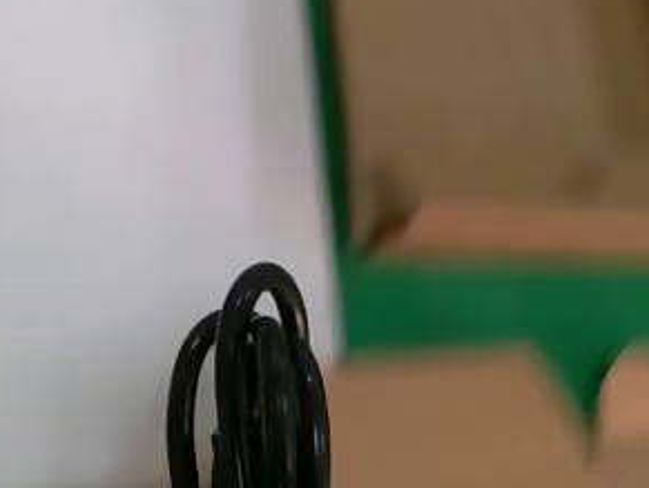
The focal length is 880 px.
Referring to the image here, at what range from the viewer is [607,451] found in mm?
389

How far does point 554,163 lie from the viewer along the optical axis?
420 millimetres

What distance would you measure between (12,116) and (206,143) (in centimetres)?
8.4

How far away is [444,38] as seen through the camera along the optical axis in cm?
44.2

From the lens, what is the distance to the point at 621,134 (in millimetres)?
452

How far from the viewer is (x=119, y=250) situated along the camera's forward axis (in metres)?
0.353

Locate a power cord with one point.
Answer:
(253, 404)

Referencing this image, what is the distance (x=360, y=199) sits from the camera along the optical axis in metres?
0.370

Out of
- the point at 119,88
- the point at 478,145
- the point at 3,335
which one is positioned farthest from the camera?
the point at 478,145

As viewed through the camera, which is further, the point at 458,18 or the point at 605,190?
the point at 458,18

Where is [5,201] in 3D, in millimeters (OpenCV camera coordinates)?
(-131, -17, 346)

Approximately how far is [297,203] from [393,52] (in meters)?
0.100

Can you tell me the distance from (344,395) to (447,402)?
1.87 inches

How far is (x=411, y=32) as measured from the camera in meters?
0.437

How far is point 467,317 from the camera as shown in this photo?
1.292ft

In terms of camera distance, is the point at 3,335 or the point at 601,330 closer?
the point at 3,335

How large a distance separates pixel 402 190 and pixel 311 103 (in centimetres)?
7.6

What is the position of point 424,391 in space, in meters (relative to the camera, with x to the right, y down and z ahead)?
(0.039, 0.058, 0.356)
